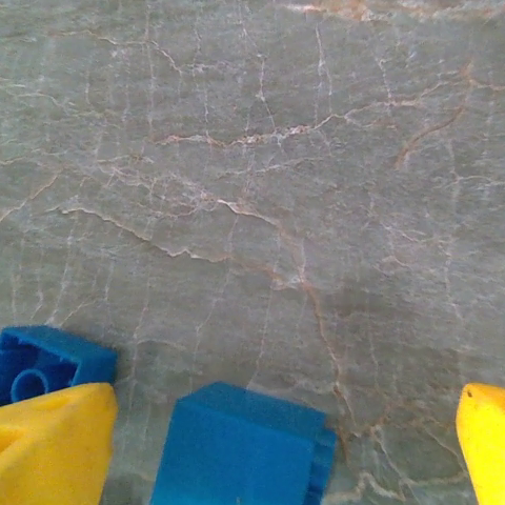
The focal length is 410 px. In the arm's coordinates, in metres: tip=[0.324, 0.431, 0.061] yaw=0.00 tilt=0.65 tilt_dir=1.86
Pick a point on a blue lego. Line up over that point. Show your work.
Blue lego: pixel (241, 447)
Spot straight below the gripper: (314, 378)
Offset right in the picture ≈ -0.014 m
Offset up in the picture ≈ -0.013 m
Picture right, in the arm's axes = (cos(yaw), sin(yaw)) = (cos(0.00), sin(0.00)) = (1.000, 0.000)
Picture up, in the arm's axes = (-sin(yaw), cos(yaw)) = (0.000, 1.000)
Move = offset right × picture right + offset up × picture up = -0.014 × (1.000, 0.000) + (-0.013) × (0.000, 1.000) = (-0.014, -0.013) m
Goal = tip + move = (0.324, 0.431) + (-0.014, -0.013) = (0.310, 0.418) m
Length of the move = √((-0.014)² + (-0.013)²) = 0.019 m
Lined up to begin with (within 0.02 m)? 0.019 < 0.02, so yes
